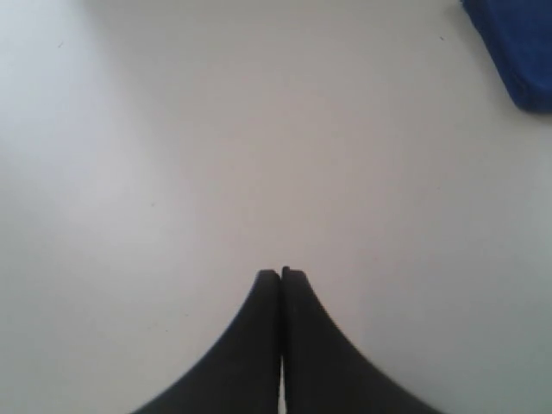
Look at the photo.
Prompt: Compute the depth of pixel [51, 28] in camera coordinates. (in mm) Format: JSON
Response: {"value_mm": 460}

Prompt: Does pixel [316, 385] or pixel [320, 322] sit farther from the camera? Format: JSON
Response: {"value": "pixel [320, 322]"}

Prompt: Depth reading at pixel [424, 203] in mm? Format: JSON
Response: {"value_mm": 249}

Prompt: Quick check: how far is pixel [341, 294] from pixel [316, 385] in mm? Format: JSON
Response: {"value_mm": 162}

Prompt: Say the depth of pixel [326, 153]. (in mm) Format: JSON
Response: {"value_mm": 286}

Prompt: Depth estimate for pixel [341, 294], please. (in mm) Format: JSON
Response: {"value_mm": 223}

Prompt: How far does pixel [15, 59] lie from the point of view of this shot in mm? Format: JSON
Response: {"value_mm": 429}

